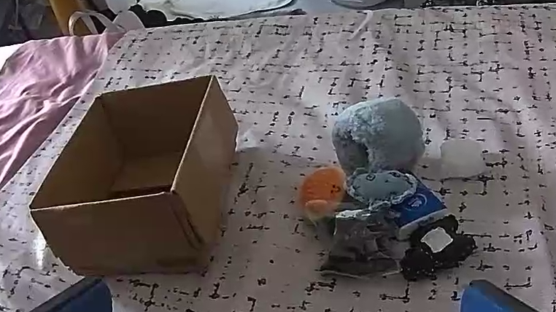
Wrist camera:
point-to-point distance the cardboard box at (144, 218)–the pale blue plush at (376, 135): 21.6 centimetres
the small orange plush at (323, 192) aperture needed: 4.3 centimetres
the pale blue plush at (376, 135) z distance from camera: 49.0 centimetres
